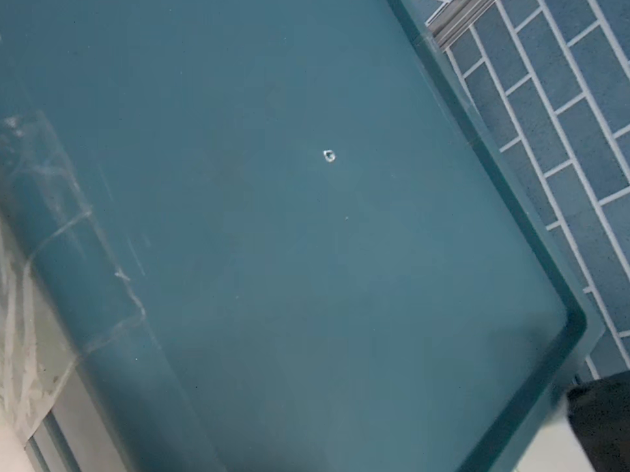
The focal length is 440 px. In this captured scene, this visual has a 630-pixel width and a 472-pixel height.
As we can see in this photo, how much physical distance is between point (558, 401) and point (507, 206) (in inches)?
3.02

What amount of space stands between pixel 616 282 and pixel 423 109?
57.2cm

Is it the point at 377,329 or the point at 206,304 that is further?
the point at 377,329

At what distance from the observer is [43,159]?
7.8cm

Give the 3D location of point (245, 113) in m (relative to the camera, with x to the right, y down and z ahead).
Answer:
(-0.020, -0.031, 0.126)

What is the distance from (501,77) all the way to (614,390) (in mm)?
630

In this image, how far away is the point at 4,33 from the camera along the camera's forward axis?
3.54 inches

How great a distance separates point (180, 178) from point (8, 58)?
0.041 m

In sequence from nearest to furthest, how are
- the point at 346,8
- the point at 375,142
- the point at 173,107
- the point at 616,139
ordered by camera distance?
the point at 173,107
the point at 375,142
the point at 346,8
the point at 616,139

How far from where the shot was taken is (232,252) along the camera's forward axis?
10.5cm

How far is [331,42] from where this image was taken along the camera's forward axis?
0.169 m

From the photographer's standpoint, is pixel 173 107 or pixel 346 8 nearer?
pixel 173 107

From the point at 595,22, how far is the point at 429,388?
0.644m

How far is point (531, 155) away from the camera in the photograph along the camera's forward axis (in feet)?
2.293

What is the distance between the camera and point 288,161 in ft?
0.429

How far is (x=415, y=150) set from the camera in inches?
7.02

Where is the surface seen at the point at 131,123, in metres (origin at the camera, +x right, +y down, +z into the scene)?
(-0.044, -0.025, 0.101)

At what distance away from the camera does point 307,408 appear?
0.329 feet

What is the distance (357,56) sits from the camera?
17.7cm

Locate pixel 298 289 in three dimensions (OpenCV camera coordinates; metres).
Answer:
(-0.005, 0.014, 0.114)

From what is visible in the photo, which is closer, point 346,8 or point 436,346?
point 436,346

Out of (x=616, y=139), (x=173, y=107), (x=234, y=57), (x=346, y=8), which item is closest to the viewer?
(x=173, y=107)

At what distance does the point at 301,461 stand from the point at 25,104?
0.294ft
